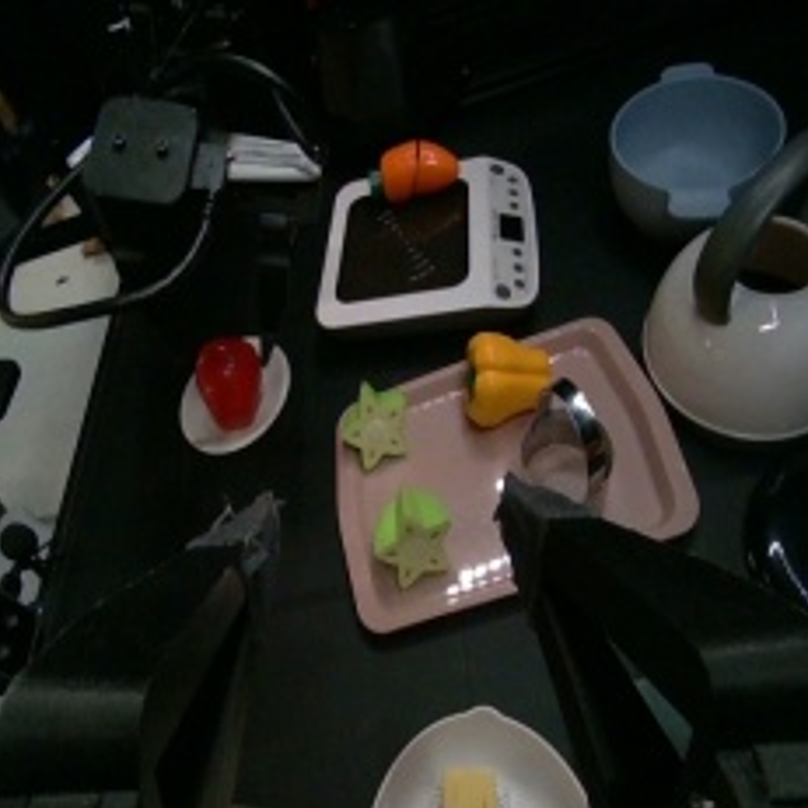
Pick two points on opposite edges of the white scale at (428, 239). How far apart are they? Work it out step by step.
Physical span ≈ 17.5 cm
Opposite edges: (328, 254), (533, 236)
Span in the image = √((533 − 328)² + (254 − 236)²) = 206 px
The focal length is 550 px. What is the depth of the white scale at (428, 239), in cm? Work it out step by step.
Depth = focal length × physical span / span in the image = 550 × 17.5 / 206 = 46.7 cm
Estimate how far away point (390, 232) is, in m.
0.481
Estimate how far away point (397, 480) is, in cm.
38.7
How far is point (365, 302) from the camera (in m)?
0.446
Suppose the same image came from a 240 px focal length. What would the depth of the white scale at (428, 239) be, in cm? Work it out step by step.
Depth = focal length × physical span / span in the image = 240 × 17.5 / 206 = 20.4 cm
